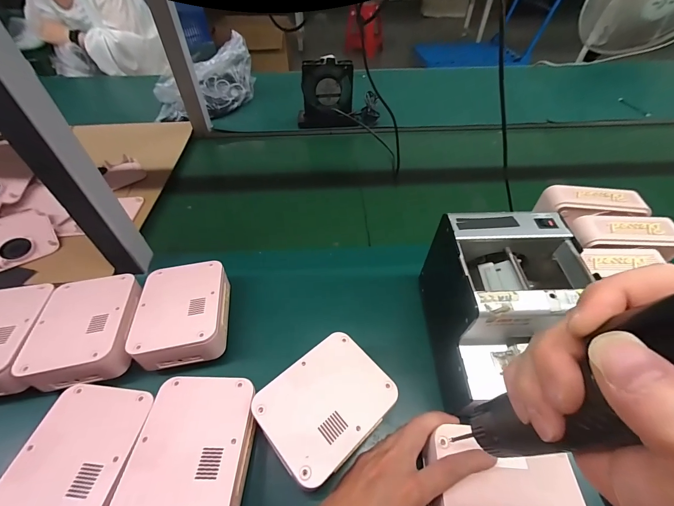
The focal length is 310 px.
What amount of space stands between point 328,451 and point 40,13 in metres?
1.555

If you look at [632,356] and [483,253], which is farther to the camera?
[483,253]

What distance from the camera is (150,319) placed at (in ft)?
1.183

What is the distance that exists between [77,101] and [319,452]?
4.525ft

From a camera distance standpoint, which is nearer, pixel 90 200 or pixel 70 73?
pixel 90 200

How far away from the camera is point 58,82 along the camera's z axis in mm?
1023

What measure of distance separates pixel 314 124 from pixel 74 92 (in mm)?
920

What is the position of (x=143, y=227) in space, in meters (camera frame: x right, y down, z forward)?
(-0.330, -0.043, 0.523)

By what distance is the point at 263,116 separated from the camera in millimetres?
876

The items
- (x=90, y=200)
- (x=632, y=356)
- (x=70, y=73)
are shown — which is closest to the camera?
(x=632, y=356)

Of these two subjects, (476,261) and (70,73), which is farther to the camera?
(70,73)

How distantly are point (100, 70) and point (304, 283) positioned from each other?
113.8cm

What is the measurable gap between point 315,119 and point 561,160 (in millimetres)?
914

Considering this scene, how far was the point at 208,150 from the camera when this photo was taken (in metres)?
0.748

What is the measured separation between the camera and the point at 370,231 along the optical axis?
0.540m

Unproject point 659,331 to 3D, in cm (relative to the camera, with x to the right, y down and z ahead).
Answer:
(11.2, 2.7, 10.6)

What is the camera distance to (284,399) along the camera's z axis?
305 mm

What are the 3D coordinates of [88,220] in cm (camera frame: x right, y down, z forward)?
(-31.1, -4.1, 38.3)

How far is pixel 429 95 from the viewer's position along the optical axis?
0.928 metres

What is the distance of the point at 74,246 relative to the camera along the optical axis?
50.4 cm

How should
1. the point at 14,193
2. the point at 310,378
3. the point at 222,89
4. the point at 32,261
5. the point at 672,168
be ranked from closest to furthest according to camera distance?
the point at 310,378 < the point at 32,261 < the point at 14,193 < the point at 672,168 < the point at 222,89

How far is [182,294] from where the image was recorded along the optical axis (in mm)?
384

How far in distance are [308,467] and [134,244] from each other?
375 millimetres
